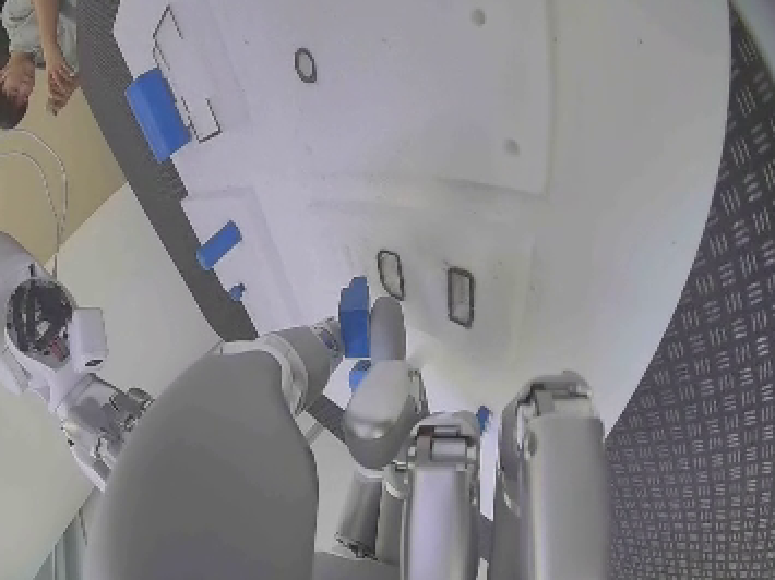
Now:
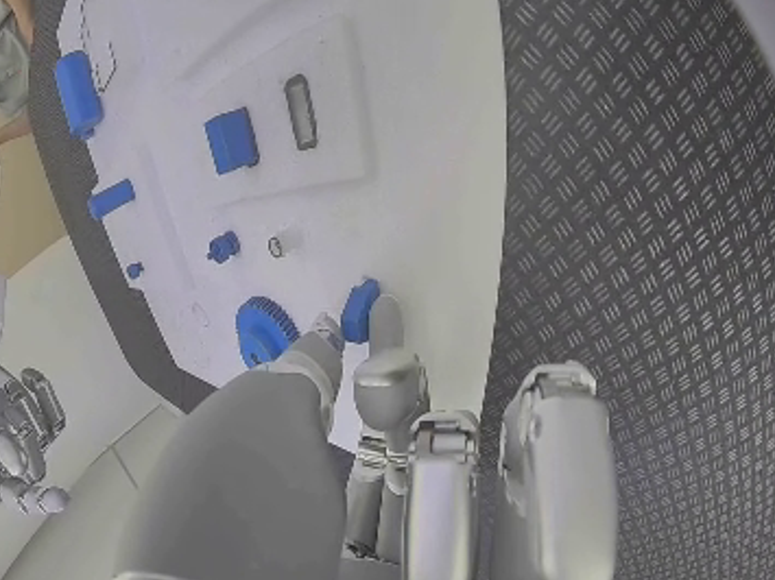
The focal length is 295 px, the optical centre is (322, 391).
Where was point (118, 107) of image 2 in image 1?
[213, 145]
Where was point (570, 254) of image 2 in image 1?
[643, 465]
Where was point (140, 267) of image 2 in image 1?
[243, 288]
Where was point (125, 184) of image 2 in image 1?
[230, 227]
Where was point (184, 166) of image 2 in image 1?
[307, 244]
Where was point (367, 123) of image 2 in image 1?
[521, 336]
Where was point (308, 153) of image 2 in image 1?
[461, 328]
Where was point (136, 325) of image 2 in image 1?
[223, 306]
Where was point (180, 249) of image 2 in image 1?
[292, 293]
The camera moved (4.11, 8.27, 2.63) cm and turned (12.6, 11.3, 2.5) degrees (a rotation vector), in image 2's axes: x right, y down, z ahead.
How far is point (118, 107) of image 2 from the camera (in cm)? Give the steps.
In image 1: (213, 145)
Lens distortion: too large to triangulate
Estimated depth ~ 16.2 cm
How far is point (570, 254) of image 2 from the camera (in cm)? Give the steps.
In image 1: (643, 465)
Lens distortion: too large to triangulate
Estimated depth ~ 8.0 cm
